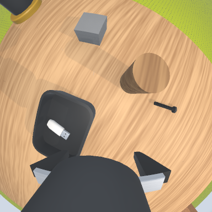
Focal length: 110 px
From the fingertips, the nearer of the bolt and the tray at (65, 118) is the tray.
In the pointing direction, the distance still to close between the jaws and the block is 2.0 centimeters.
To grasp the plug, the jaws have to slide left.
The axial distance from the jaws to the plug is 4.5 centimeters.
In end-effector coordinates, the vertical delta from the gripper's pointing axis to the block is 15.2 centimeters up.
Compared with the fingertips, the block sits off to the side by 1.4 centimeters to the left.
